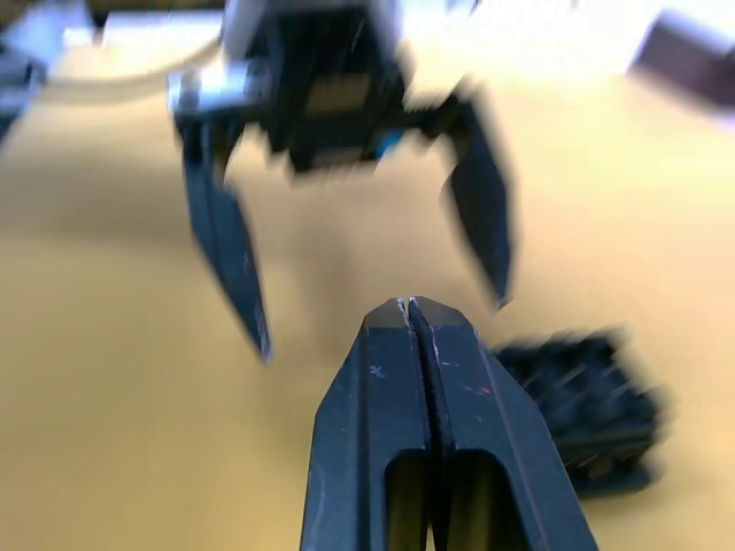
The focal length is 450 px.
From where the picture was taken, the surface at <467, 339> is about 7.3 cm away.
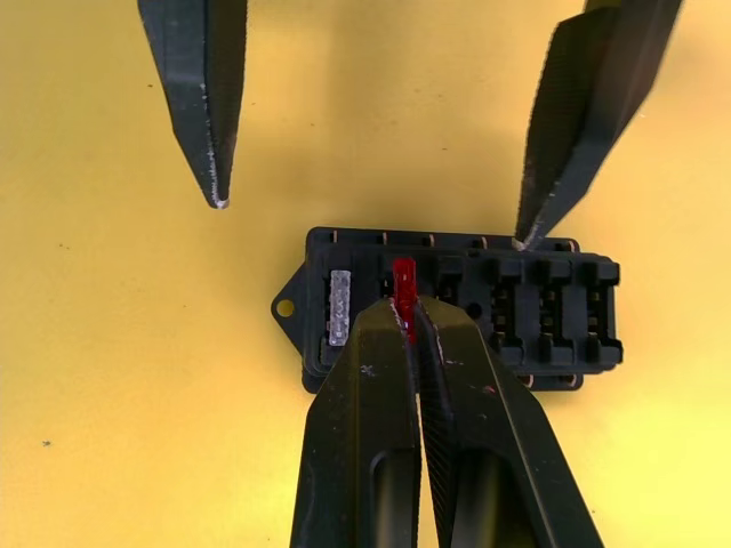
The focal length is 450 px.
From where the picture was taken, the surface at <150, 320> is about 13.2 cm away.
